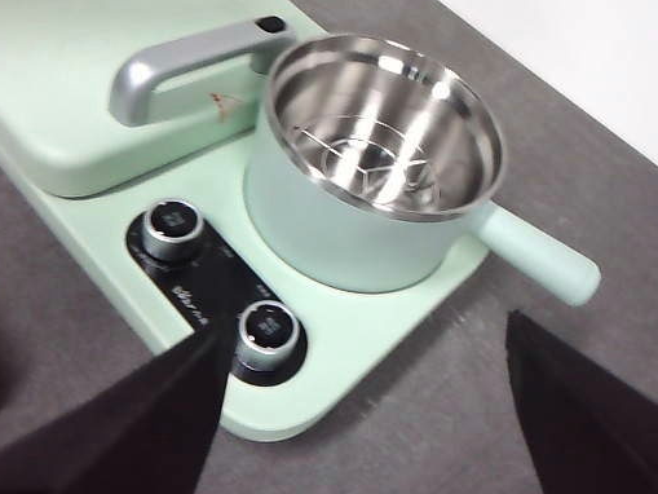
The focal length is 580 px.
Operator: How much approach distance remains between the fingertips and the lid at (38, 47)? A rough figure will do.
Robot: 11 inches
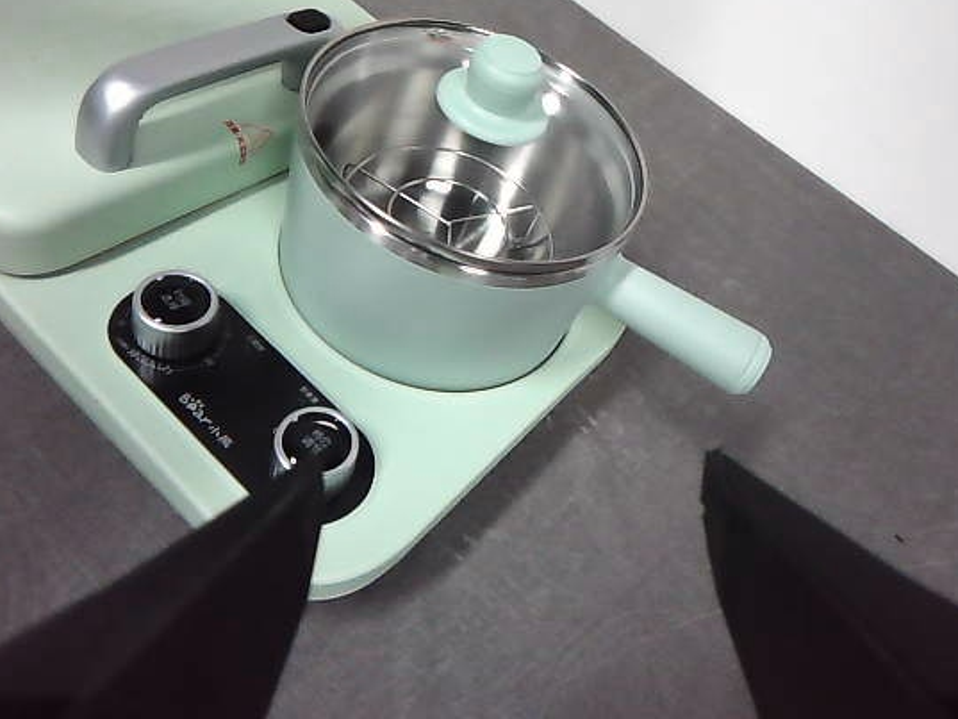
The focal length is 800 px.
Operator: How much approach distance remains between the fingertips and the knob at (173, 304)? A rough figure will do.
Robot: 8 inches
